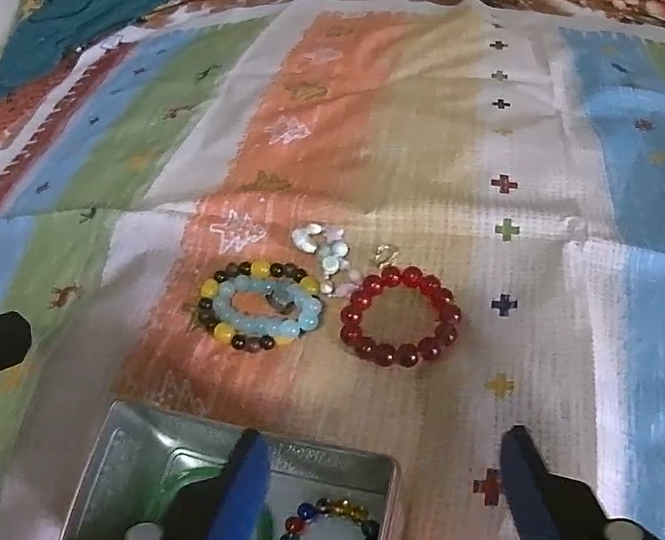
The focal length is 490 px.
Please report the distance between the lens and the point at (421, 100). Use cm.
43.5 centimetres
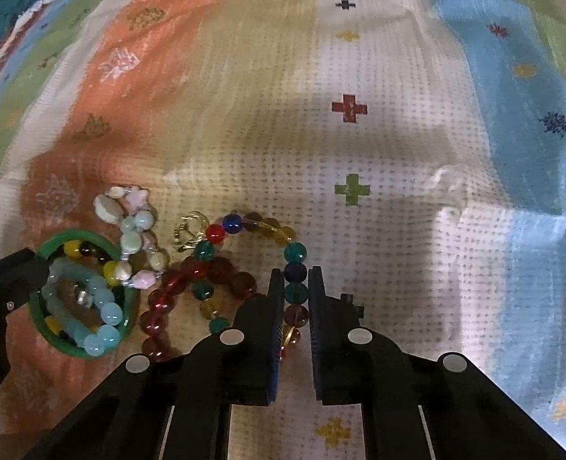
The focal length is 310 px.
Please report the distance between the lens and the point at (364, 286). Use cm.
13.0 centimetres
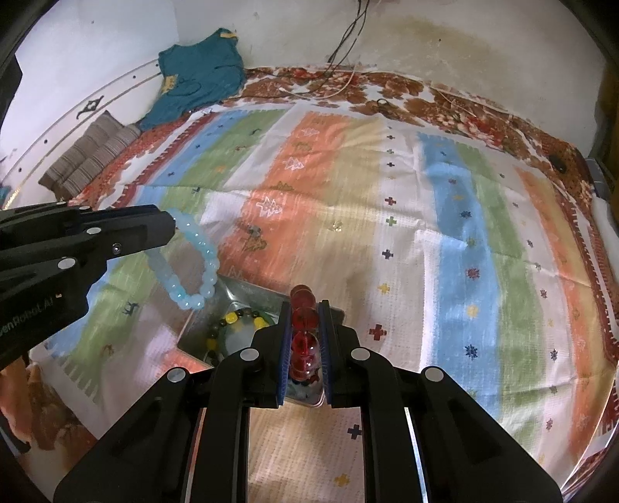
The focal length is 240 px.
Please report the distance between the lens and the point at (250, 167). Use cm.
44.4 centimetres
